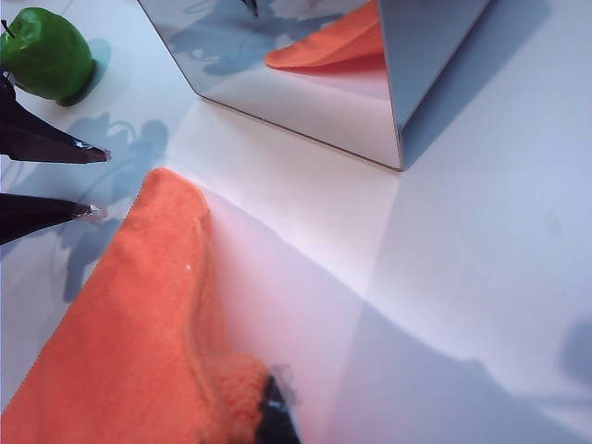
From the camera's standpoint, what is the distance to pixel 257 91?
0.274 meters

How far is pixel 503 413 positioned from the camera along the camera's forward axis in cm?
18.9

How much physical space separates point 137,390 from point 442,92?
0.854ft

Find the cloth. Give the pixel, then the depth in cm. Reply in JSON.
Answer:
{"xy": [140, 343], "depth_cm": 27.2}

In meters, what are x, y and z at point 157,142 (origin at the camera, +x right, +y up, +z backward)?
(-0.121, 0.065, -0.354)

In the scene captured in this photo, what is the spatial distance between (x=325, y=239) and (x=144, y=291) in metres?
0.132

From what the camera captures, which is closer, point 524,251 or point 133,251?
point 524,251

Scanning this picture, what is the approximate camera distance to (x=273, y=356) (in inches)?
9.61

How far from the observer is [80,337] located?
0.969 feet

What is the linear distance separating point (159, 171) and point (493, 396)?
0.273 m

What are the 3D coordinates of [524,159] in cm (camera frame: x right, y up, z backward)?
(11.8, 3.2, -22.4)

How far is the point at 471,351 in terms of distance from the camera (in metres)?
0.203

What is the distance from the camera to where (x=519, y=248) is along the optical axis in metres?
0.210

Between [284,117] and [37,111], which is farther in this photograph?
[37,111]

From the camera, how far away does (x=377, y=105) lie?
0.207 meters

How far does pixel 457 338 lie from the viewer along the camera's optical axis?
0.208 metres

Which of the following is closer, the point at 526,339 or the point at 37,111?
the point at 526,339

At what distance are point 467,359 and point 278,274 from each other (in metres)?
0.115
